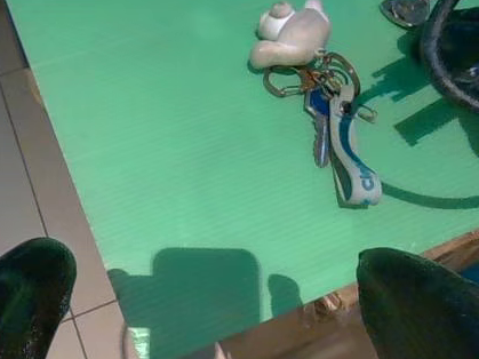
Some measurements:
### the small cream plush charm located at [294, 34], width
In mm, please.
About 38 mm.

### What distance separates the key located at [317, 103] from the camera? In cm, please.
About 24.9 cm.

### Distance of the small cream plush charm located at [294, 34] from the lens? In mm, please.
About 247 mm.

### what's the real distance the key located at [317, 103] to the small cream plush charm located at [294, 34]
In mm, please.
About 39 mm.

